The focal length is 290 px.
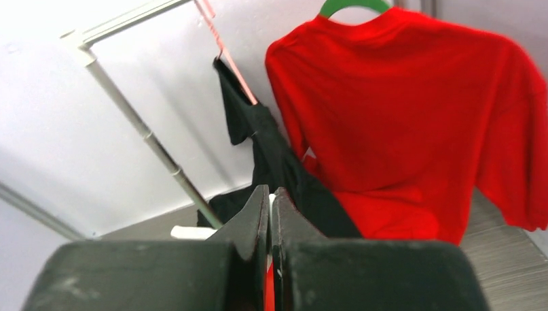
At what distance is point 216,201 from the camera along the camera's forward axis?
0.836 metres

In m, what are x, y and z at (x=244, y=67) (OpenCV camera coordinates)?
(-0.068, -0.200, 0.672)

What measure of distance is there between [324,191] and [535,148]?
266mm

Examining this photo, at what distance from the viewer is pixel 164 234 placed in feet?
2.902

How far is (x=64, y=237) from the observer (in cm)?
98.9

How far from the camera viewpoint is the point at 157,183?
88.7 cm

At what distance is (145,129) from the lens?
0.553 meters

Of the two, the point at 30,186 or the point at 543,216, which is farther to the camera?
the point at 30,186

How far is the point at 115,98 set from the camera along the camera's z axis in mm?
507

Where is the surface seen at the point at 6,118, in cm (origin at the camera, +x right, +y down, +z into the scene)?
(-65.1, -8.9, 71.1)

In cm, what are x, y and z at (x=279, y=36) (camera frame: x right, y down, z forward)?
(1.2, -25.5, 63.0)

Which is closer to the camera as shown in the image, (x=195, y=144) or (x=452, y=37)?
(x=452, y=37)

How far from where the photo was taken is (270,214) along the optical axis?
10.6 centimetres

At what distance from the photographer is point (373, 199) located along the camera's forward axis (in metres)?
0.660

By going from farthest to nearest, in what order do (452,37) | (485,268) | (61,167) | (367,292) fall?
1. (61,167)
2. (485,268)
3. (452,37)
4. (367,292)

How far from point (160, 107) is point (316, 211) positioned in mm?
515

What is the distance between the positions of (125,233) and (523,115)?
1.062 meters

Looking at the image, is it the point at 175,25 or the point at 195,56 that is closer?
the point at 175,25

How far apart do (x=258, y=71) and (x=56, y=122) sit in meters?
0.521

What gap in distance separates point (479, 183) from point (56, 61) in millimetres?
846

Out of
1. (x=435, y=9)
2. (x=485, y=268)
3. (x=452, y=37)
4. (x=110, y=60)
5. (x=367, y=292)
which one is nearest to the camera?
(x=367, y=292)

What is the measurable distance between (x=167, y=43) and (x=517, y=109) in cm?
61.8

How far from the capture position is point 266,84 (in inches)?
27.62
